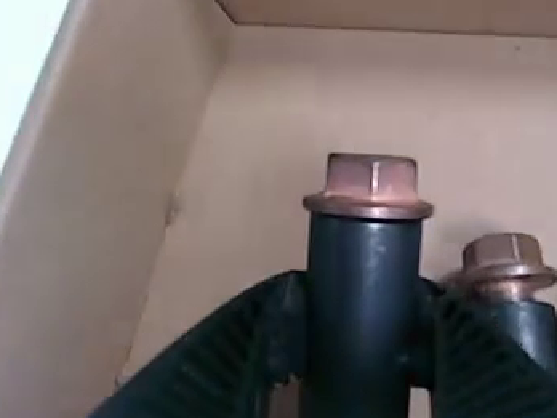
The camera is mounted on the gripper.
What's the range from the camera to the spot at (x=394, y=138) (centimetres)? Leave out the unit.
17.6
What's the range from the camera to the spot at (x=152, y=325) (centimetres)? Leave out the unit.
17.9
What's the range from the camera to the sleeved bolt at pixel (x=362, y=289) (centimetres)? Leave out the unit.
12.3
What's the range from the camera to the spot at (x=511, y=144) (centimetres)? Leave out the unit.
16.5
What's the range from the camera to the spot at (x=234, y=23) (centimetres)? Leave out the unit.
20.5
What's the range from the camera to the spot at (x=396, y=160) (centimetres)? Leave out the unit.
12.6
